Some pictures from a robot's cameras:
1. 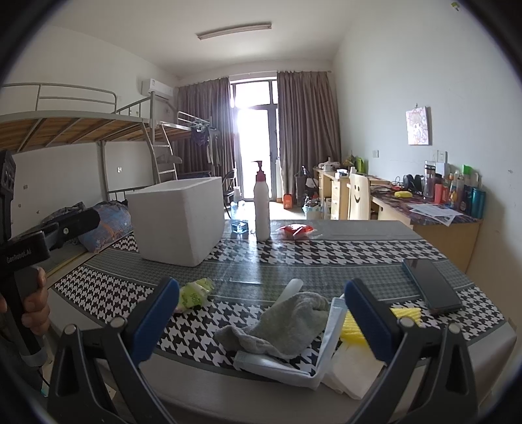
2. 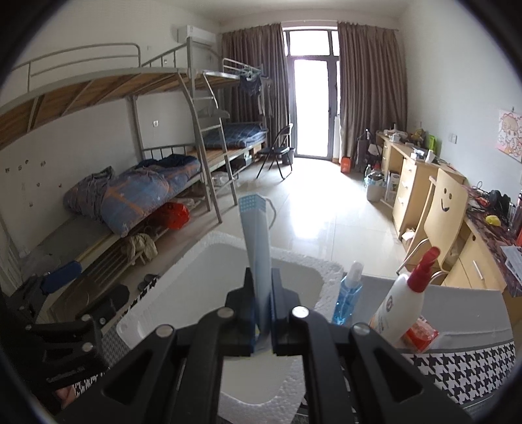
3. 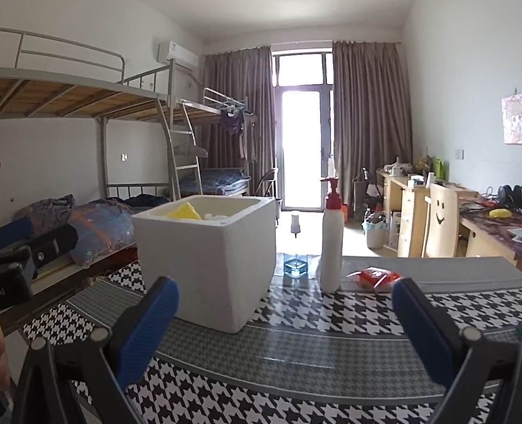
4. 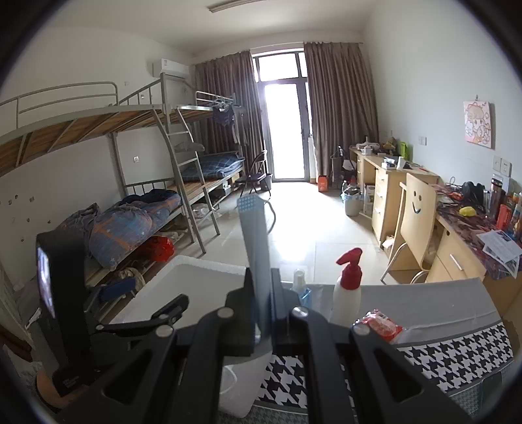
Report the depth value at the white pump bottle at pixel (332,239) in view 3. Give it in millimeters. It's about 401 millimeters away.
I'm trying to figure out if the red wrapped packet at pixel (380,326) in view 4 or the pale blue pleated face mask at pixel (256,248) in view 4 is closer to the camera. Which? The pale blue pleated face mask, by the look of it.
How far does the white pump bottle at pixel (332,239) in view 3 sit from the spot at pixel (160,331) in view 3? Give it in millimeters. I'd say 350 millimeters.
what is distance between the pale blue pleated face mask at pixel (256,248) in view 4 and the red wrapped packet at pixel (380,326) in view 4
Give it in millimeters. Around 321 millimeters, point to point.
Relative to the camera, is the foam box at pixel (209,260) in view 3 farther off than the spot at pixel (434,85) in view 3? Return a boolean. false
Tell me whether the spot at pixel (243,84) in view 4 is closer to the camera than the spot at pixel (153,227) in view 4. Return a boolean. false
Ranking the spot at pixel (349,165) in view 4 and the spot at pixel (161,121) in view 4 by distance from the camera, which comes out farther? The spot at pixel (349,165) in view 4 is further away.
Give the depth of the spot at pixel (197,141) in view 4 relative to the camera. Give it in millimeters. It's about 3510 millimeters away.
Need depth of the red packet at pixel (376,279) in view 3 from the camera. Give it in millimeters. 402 millimeters from the camera.
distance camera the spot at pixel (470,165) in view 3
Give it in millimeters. That's 1479 millimeters.
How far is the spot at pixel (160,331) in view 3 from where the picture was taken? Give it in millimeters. It's about 88 millimeters away.
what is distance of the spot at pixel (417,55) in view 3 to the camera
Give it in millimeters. About 2401 millimeters from the camera.
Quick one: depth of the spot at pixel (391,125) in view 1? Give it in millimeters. The camera is 1463 millimeters from the spot at pixel (391,125) in view 1.
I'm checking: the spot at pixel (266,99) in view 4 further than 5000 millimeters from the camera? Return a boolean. false
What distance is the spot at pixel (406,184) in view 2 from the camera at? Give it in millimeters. 1373 millimeters, roughly.
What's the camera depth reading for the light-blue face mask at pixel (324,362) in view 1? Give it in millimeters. 129 millimeters or so.
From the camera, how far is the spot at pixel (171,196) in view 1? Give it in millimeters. Around 338 millimeters.
